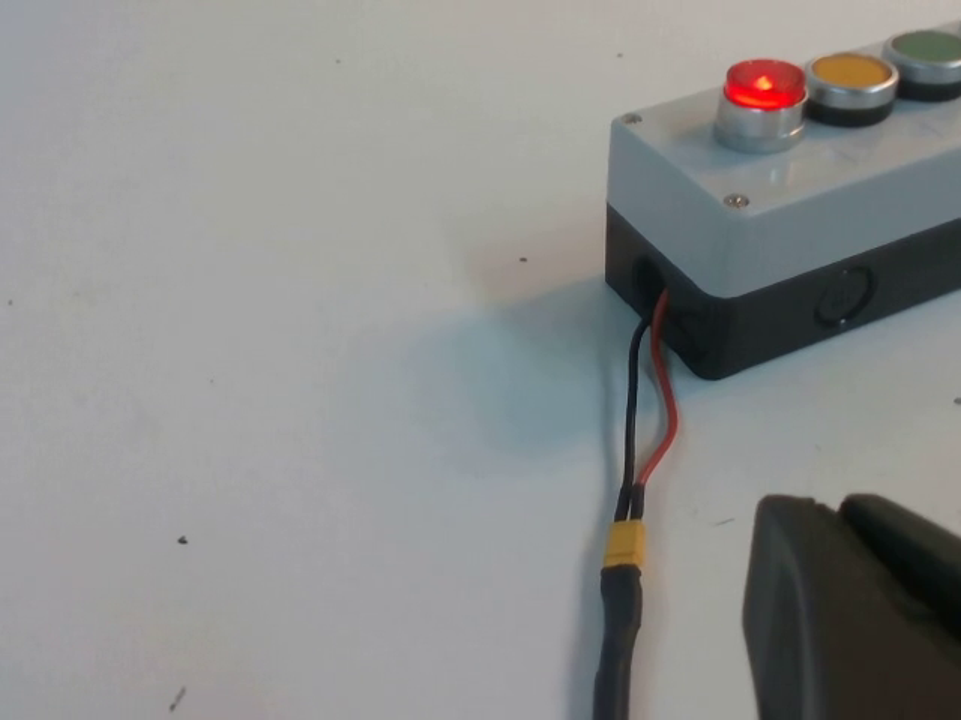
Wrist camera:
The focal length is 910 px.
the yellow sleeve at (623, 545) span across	1.0 cm.
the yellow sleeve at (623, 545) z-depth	25.4 cm.
